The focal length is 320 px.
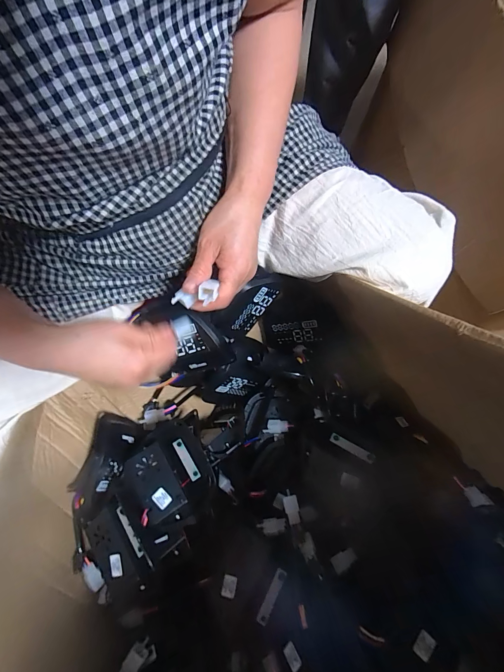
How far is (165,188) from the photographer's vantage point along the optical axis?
0.996 feet

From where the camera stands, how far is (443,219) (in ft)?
1.18

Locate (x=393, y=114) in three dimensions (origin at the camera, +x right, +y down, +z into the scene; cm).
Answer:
(26.6, -41.5, 59.3)

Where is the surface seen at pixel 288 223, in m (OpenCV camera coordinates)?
(0.044, -0.133, 0.376)

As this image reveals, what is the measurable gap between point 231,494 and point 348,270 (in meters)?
0.35

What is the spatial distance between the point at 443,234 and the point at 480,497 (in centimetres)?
30.4

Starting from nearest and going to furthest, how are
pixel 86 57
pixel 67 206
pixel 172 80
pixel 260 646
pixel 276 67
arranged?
pixel 86 57 → pixel 172 80 → pixel 67 206 → pixel 276 67 → pixel 260 646

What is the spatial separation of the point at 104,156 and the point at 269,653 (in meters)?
0.50

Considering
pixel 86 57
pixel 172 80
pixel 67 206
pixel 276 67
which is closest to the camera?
pixel 86 57

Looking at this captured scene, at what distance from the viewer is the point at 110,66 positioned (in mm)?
184

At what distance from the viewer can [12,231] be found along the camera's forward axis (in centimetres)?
33.2

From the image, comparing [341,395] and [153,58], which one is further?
[341,395]

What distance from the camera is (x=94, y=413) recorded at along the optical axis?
0.45 metres

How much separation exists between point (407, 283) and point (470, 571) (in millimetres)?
293

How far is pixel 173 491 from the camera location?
15.43 inches

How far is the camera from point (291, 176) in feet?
1.20

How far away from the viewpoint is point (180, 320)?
34.8 cm

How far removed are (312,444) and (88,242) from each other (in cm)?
36.3

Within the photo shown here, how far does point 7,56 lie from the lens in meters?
0.16

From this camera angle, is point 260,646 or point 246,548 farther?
point 246,548

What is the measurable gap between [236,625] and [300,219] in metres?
0.48

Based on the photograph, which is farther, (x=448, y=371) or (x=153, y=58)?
(x=448, y=371)

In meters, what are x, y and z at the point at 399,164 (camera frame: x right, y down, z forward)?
(0.272, -0.317, 0.583)
